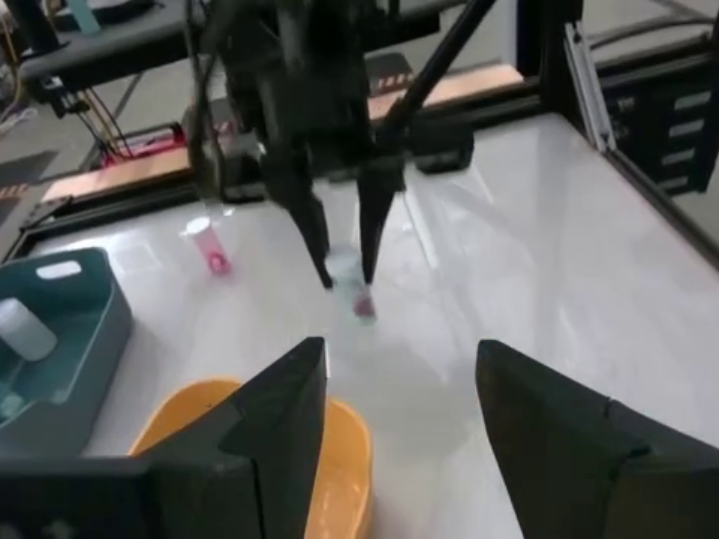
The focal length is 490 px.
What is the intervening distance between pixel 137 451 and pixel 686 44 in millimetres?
779

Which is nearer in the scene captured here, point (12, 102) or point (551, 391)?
point (551, 391)

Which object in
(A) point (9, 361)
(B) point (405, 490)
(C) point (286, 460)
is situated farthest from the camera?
(A) point (9, 361)

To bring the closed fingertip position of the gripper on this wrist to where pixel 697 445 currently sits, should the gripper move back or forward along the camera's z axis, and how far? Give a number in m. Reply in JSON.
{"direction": "back", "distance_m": 0.048}

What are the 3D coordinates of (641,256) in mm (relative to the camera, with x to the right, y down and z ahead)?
(247, -11, 422)

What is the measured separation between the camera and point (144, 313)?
505 mm

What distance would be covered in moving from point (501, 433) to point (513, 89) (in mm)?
647

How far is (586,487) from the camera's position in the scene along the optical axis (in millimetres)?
64

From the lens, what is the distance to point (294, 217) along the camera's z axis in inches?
12.97

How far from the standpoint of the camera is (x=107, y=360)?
434mm

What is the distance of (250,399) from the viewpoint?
0.246ft

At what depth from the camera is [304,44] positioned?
271 millimetres

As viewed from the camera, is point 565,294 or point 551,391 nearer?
point 551,391

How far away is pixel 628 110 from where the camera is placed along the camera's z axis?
0.630 meters

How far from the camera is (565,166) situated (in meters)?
0.538

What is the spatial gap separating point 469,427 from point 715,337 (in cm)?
19.5

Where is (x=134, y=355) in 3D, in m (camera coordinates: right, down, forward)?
(-0.217, 0.083, 0.463)

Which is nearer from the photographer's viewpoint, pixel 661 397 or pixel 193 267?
pixel 661 397

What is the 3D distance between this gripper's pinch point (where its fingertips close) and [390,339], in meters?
0.308

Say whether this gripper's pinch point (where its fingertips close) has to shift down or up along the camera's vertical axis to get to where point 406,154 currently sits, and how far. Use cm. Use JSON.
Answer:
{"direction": "up", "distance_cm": 9.5}

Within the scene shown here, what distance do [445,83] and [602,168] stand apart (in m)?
0.305

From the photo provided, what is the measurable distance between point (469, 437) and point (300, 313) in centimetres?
19.5

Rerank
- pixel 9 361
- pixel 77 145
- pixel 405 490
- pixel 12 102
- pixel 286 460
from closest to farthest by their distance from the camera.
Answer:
pixel 286 460 < pixel 405 490 < pixel 9 361 < pixel 77 145 < pixel 12 102

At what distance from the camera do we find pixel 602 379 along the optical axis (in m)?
0.349

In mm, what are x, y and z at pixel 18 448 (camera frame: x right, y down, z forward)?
(-247, 130, 347)

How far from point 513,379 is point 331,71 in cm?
23.2

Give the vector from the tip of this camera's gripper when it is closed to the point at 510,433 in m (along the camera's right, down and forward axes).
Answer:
(0.017, 0.010, -0.022)
